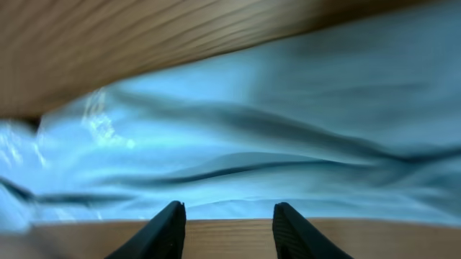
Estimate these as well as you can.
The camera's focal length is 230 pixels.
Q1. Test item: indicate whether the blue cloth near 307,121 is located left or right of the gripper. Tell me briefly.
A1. Relative to my fingers, the blue cloth near 307,121 is on my right.

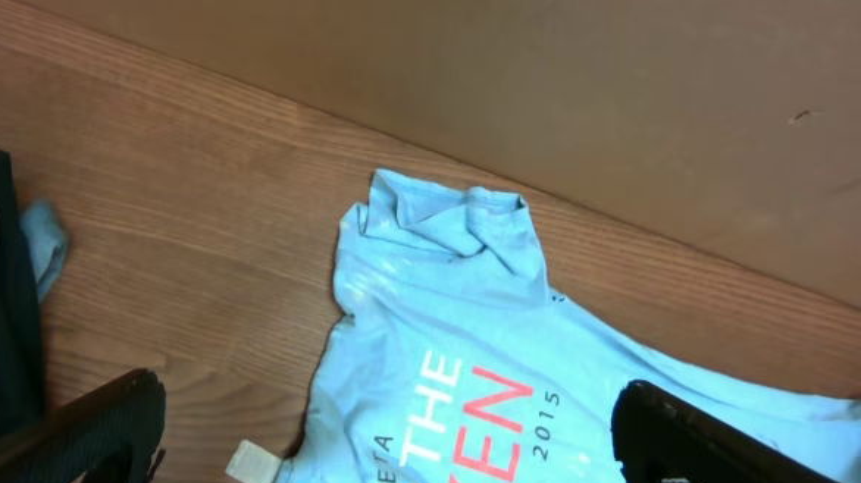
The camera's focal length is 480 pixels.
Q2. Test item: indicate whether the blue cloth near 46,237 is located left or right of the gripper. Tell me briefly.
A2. Relative to my fingers, the blue cloth near 46,237 is on my left.

